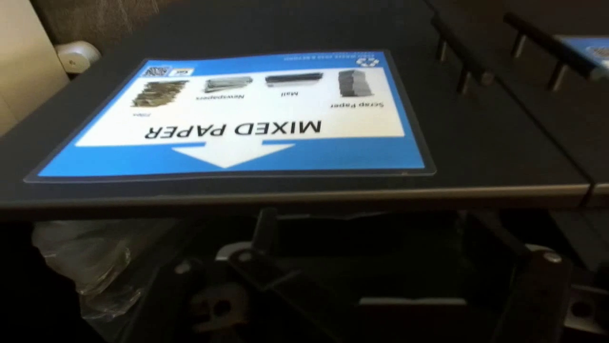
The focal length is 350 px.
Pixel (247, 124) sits 11.5in from the camera.
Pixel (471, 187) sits 8.8in from the camera.
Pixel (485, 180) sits 8.9in from the camera.
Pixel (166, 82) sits 14.6in from the camera.
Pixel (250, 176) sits 9.4in from the camera.
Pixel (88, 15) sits 31.9in from the camera.
